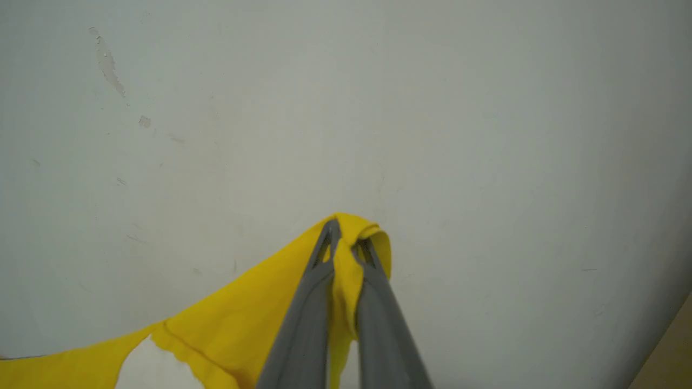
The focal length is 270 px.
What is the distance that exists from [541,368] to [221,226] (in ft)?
2.419

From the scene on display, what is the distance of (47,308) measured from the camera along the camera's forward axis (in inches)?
16.91

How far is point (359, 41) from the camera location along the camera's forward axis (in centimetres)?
36.0

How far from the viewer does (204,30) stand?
343 mm

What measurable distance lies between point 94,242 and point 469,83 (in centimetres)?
61.2

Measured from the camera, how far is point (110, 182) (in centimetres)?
37.8

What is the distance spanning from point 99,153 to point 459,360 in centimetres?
73.6

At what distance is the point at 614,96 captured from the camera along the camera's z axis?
40.4 centimetres

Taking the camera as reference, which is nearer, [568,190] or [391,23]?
[391,23]

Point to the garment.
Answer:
(232, 324)

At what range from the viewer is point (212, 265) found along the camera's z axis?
0.426 meters

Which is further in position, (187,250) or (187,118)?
(187,250)

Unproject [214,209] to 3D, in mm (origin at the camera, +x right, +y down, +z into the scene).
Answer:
(-193, 25, 399)

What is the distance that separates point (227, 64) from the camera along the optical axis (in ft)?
1.173

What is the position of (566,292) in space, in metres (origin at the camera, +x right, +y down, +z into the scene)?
(0.437, 0.195, 0.507)

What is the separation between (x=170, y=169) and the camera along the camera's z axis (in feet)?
1.243

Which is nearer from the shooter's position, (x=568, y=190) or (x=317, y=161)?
(x=317, y=161)

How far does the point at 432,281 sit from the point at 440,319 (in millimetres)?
93
